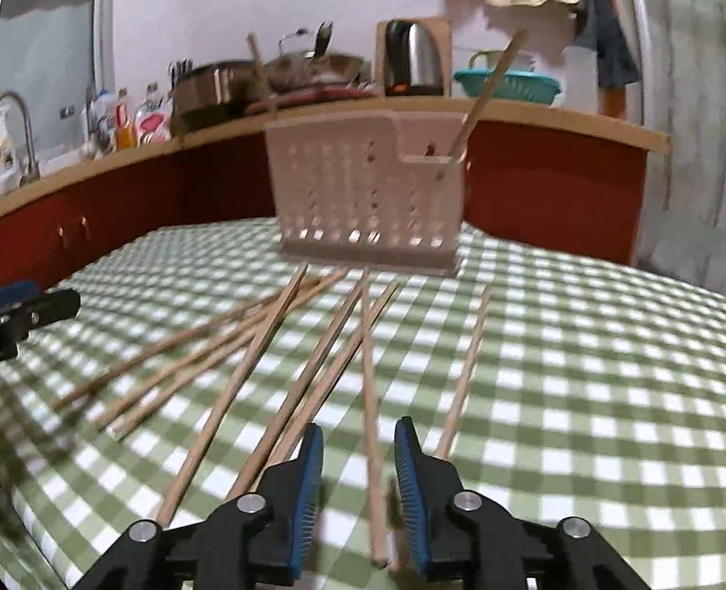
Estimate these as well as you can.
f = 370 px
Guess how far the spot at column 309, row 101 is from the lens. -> 32.1 inches
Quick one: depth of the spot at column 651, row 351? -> 8.2 inches
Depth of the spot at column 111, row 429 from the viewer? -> 6.6 inches
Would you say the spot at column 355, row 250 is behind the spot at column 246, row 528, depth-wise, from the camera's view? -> yes
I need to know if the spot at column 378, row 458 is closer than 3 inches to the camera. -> no
